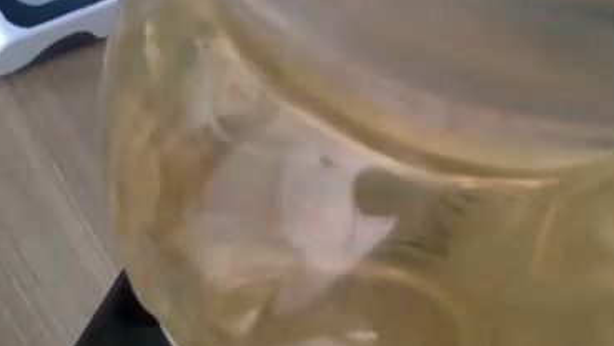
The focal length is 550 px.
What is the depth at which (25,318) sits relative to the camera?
1.071 feet

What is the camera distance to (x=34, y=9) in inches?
12.66

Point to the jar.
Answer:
(455, 222)

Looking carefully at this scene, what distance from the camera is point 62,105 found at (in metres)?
0.375

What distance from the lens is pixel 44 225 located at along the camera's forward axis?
0.347 meters

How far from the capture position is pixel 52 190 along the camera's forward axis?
0.356 meters

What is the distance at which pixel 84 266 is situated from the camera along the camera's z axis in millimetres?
354

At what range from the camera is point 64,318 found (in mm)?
339

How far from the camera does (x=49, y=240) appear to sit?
1.135 feet
